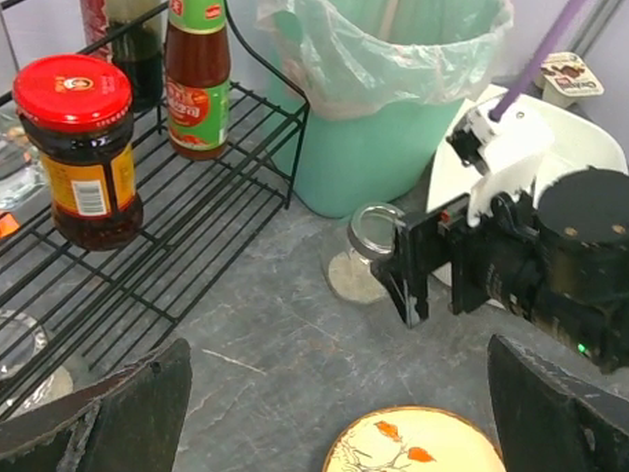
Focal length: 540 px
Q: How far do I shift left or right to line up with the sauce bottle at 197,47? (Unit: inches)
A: left 4.2
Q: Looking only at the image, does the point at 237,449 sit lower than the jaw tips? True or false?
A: True.
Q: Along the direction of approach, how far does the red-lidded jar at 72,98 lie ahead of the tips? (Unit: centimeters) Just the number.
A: 21.0
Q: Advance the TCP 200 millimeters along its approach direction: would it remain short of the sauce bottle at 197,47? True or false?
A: True.
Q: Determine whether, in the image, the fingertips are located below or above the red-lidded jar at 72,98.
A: Below.
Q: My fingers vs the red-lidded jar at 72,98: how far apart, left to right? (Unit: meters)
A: left 0.160
